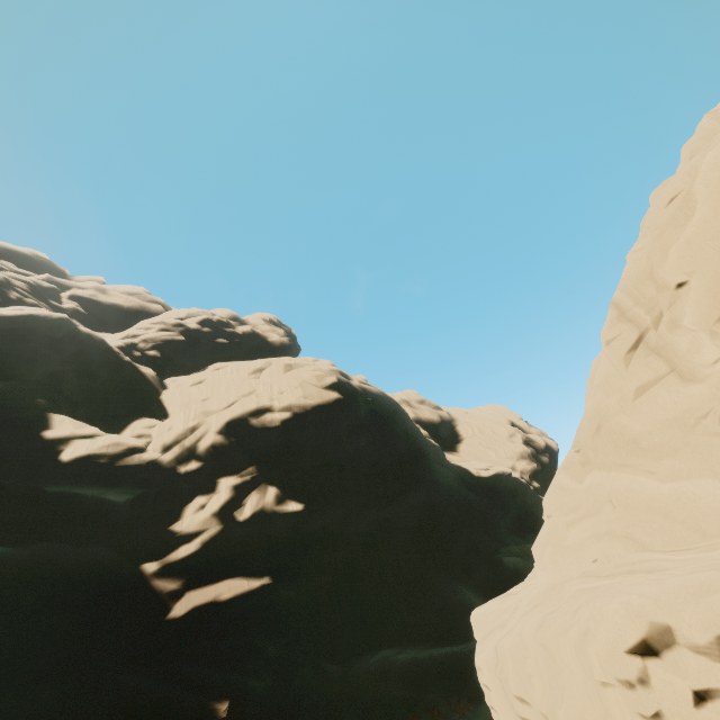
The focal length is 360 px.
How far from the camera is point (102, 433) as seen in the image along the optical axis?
115 ft

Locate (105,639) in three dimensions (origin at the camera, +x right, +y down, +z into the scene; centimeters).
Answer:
(-1580, 1734, 2233)

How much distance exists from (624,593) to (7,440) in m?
43.1

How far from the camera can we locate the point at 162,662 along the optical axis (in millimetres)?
23234

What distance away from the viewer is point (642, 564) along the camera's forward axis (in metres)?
10.3

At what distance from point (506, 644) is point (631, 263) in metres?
16.5

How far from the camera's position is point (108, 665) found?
845 inches

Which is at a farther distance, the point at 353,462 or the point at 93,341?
the point at 93,341

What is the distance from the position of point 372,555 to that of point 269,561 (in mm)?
10545

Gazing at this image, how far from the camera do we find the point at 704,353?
12.9 metres

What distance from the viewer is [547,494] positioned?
1563 centimetres

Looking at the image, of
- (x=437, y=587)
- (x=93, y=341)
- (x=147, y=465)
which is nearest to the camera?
(x=147, y=465)

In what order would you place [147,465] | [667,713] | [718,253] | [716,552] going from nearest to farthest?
[667,713]
[716,552]
[718,253]
[147,465]

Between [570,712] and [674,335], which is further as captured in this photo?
[674,335]

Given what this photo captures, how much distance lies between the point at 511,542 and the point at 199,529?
132 feet

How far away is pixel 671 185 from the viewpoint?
631 inches

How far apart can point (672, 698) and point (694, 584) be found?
2.36 m

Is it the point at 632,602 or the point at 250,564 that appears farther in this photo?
the point at 250,564

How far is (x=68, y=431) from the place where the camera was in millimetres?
32875

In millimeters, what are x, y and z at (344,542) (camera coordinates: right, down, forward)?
(-1448, 17424, 34312)

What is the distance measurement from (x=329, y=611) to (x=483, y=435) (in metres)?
55.4

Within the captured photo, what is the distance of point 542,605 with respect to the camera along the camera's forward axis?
1242 cm

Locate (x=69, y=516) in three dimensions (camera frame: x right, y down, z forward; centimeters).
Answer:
(-2370, 1279, 2934)
